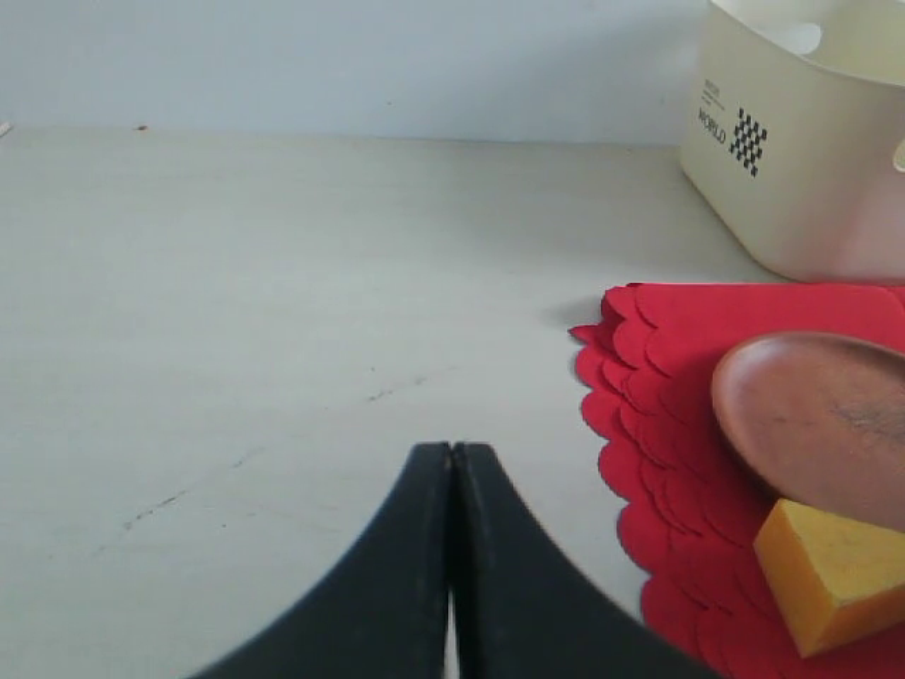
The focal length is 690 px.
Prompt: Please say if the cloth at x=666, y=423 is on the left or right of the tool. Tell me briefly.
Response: Easy: right.

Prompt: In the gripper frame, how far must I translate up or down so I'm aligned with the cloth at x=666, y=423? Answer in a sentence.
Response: Move 11.2 cm down.

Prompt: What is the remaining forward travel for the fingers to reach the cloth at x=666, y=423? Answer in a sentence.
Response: I'd say 21.8 cm.

